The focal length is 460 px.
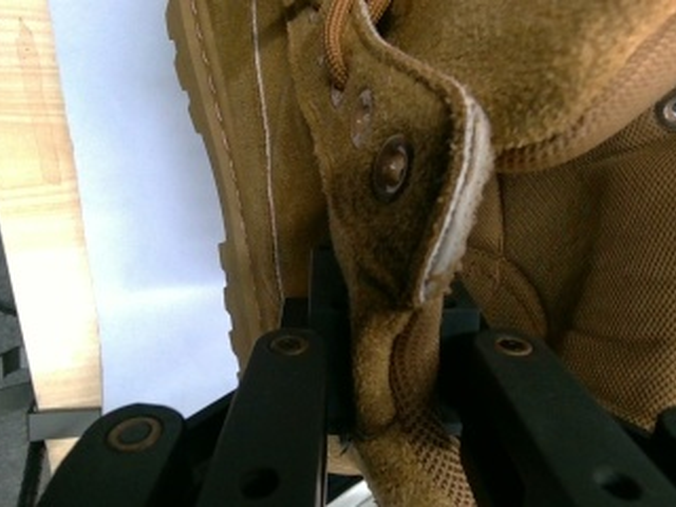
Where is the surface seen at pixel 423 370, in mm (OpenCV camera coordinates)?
(14, 19, 76)

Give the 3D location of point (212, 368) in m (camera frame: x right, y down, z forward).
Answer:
(-0.087, 0.079, 0.315)

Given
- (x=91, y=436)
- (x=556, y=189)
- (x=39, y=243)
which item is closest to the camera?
(x=91, y=436)

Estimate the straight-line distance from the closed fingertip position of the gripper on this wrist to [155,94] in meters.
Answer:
0.209

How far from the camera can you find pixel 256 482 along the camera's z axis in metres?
0.050

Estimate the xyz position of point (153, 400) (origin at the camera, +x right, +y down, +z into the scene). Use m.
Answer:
(-0.126, 0.100, 0.310)

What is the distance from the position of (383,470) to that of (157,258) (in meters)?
0.240

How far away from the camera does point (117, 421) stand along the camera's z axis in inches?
2.38

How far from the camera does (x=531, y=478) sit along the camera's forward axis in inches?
2.12

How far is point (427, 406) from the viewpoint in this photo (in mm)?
78

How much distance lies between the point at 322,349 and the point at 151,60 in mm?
242

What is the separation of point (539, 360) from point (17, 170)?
297 millimetres

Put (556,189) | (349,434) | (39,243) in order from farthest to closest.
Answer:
1. (39,243)
2. (556,189)
3. (349,434)

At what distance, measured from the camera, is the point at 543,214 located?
0.135 m

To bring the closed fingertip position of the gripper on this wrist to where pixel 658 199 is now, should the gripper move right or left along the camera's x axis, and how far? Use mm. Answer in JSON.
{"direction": "right", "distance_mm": 58}

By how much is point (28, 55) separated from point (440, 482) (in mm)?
294

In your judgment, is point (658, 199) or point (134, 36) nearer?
point (658, 199)

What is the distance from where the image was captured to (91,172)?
0.260 m

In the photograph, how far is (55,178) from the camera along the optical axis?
0.879 ft

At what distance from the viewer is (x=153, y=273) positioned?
0.285 m

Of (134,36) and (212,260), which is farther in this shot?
(212,260)

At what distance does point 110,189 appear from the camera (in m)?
0.265

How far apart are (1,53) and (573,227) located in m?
0.294

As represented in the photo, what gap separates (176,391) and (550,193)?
0.898ft

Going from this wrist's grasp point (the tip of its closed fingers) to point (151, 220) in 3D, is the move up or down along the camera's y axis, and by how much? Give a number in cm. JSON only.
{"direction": "up", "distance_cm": 2.7}

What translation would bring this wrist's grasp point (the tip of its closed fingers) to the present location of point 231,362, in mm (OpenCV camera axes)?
(-83, 68, 204)

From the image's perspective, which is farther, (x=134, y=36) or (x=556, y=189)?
(x=134, y=36)
